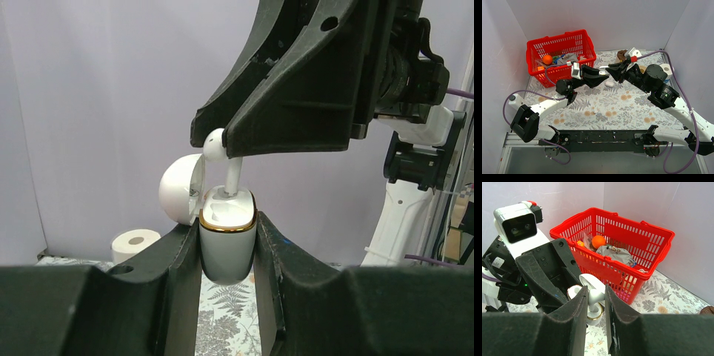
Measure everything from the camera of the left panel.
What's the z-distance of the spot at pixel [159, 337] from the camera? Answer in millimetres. Depth: 64mm.
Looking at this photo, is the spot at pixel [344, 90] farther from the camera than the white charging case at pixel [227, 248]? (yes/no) yes
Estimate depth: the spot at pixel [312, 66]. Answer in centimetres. Somewhere near 12.7cm.
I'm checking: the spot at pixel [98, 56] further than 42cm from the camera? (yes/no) yes
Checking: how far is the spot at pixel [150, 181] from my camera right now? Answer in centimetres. Roughly 75.0cm from the viewpoint.
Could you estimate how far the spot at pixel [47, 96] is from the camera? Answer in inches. I'd say 27.6in.
